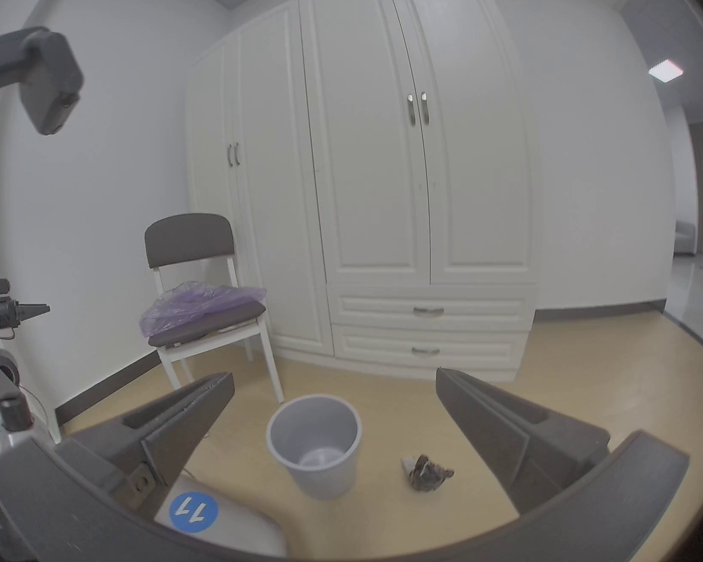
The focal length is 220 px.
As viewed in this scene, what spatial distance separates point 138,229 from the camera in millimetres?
870

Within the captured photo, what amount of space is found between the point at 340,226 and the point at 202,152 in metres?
0.87

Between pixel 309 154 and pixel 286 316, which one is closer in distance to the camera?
pixel 309 154

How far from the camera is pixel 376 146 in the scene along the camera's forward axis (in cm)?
67.3

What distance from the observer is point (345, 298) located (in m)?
0.89

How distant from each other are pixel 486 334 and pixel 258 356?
1.11 m

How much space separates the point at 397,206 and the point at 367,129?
29.3cm

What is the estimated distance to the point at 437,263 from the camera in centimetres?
74.5

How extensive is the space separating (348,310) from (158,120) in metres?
1.60

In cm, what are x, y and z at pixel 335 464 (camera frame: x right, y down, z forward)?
(-2.5, 38.1, 38.3)

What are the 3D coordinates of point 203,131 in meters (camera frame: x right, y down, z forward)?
(-0.755, -0.768, 0.837)

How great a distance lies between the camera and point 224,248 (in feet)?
2.93

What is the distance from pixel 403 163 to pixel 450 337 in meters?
0.65

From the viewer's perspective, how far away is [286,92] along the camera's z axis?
678 millimetres

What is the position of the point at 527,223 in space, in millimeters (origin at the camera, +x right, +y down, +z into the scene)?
(586, -176, 611)

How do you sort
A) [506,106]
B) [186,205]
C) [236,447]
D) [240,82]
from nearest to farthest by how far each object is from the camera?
[506,106]
[236,447]
[240,82]
[186,205]

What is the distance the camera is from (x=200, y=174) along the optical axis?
920 mm

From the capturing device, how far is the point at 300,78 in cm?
64.5

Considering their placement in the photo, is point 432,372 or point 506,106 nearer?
point 506,106

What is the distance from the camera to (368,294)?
2.800 ft

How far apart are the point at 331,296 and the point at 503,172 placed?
77.4 centimetres

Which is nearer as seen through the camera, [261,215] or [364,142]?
[364,142]

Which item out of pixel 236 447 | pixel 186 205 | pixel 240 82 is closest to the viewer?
pixel 236 447
